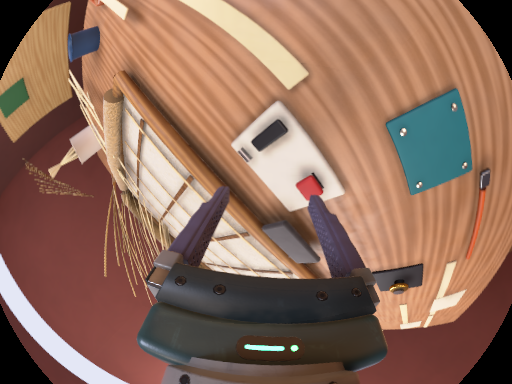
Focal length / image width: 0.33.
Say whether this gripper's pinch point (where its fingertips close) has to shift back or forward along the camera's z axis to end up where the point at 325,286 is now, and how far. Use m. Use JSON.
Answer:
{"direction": "back", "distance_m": 0.114}

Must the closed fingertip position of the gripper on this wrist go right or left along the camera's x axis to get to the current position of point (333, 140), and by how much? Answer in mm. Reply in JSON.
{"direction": "right", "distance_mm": 72}

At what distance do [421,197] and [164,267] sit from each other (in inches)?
10.47

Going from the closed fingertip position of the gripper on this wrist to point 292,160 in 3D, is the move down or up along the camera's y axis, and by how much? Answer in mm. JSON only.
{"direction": "up", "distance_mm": 44}

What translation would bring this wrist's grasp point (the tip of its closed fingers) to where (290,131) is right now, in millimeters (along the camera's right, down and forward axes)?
(25, -73, 7)

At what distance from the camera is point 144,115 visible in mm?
229

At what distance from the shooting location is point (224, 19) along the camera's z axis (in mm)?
112

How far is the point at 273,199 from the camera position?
276 millimetres

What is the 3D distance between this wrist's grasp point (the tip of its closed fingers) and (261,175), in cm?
7.8

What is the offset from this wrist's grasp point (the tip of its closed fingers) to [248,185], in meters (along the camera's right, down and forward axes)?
(-0.026, -0.017, 0.115)

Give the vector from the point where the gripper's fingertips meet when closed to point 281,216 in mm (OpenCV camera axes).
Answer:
(32, 37, 128)

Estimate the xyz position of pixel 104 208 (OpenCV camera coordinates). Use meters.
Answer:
(-1.592, 0.173, 1.256)

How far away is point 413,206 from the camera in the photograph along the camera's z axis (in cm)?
15.4

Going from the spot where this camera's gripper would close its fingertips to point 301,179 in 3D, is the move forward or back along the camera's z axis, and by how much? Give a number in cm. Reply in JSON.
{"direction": "forward", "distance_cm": 4.3}

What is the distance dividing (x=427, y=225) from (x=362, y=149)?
0.167 meters

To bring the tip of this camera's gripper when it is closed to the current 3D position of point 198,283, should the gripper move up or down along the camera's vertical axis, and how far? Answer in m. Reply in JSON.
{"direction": "down", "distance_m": 0.027}

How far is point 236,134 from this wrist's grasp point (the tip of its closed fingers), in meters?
0.111

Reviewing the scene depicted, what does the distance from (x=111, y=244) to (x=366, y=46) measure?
2.041 metres

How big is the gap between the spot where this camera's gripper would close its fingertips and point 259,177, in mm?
95

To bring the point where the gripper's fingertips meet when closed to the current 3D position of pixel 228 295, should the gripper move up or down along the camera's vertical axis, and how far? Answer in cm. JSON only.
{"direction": "down", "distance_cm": 2.9}
